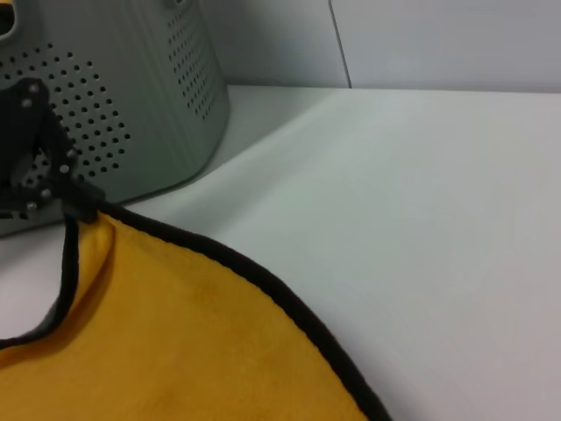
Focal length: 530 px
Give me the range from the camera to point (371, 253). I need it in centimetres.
It's roughly 30.7 centimetres from the lens.

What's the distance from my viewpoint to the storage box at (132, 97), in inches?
Close to 16.4 inches.

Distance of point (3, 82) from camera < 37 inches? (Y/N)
Y.

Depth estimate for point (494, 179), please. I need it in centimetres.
Maybe 33.8 centimetres.

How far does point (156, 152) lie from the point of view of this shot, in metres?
It's about 0.442 metres away.

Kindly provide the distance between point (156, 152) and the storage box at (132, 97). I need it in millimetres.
~49 millimetres

